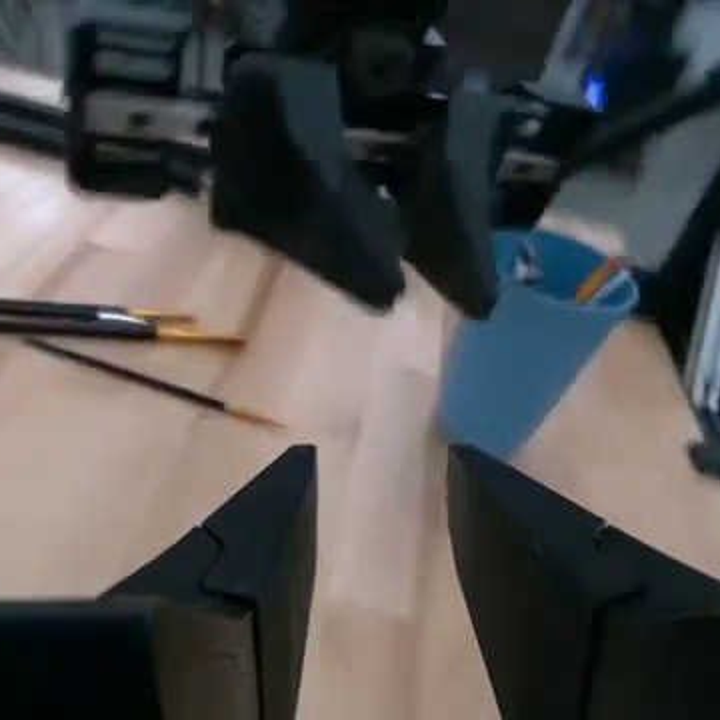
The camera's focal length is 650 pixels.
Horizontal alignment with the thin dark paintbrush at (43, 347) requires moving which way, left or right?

left

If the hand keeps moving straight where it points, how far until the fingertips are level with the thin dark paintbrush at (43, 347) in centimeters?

27.1 cm

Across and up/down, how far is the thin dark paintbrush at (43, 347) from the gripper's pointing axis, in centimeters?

left: 18.1 cm, down: 6.6 cm

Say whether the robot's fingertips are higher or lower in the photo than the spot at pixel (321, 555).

higher

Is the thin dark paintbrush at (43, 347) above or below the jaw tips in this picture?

above

